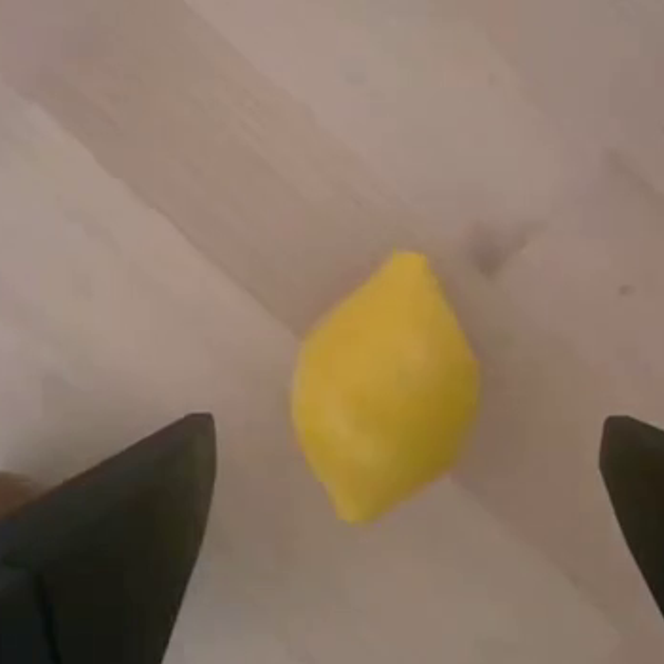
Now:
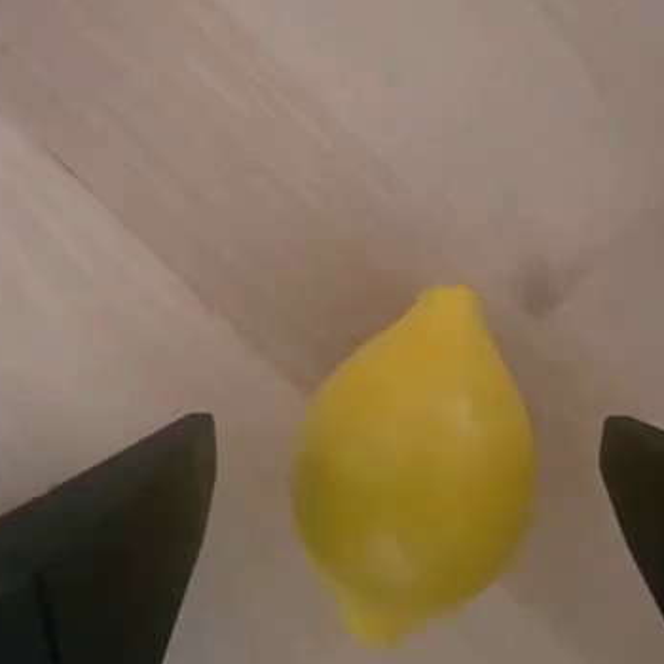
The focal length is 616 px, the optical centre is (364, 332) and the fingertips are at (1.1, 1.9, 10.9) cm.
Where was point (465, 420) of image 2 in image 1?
[422, 360]
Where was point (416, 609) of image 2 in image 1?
[387, 493]
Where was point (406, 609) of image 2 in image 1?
[380, 493]
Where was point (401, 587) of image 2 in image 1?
[375, 476]
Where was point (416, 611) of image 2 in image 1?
[387, 495]
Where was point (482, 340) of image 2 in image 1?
[434, 295]
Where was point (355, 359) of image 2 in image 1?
[336, 311]
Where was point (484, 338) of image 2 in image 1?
[436, 293]
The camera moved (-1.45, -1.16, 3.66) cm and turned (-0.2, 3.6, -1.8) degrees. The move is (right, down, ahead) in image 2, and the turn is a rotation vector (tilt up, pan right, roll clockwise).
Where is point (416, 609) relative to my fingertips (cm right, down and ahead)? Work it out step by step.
Same point in image 1: (387, 493)
Lens distortion: small
With the camera's turn undone = (387, 493) rotated by (0.2, -3.6, 1.8) degrees = (343, 491)
Parallax in y = 491 − 609 = -118 px
Pixels from centre = 491 − 332 = 159 px
Depth = (focal length × move down − pixels from centre × move ahead) / parallax = (616 × (-1.16) − 159 × 3.66) / (-118) = (-714.56 − 581.94) / (-118) = -1296.5 / (-118) = 11.0 cm
Right of the camera = (x − centre x) × depth / focal length = (416 − 364) × 11.0 / 616 = 0.9 cm
Down from the camera = (y − centre y) × depth / focal length = (609 − 332) × 11.0 / 616 = 4.9 cm
From the fingertips = (right, down, depth) − fingertips = (0.9, 4.9, 11.0) − (1.1, 1.9, 10.9) = (-0.2, 3.0, 0.1) cm
If I closed now, would that point be between the fingertips? no
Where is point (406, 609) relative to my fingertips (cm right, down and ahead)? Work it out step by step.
Same point in image 1: (380, 493)
Lens distortion: small
With the camera's turn undone = (380, 493) rotated by (0.2, -3.6, 1.8) degrees = (336, 491)
Parallax in y = 491 − 609 = -118 px
Pixels from centre = 491 − 332 = 159 px
Depth = (focal length × move down − pixels from centre × move ahead) / parallax = (616 × (-1.16) − 159 × 3.66) / (-118) = (-714.56 − 581.94) / (-118) = -1296.5 / (-118) = 11.0 cm
Right of the camera = (x − centre x) × depth / focal length = (406 − 364) × 11.0 / 616 = 0.8 cm
Down from the camera = (y − centre y) × depth / focal length = (609 − 332) × 11.0 / 616 = 4.9 cm
From the fingertips = (right, down, depth) − fingertips = (0.8, 4.9, 11.0) − (1.1, 1.9, 10.9) = (-0.3, 3.0, 0.1) cm
If I closed now, would that point be between the fingertips? no
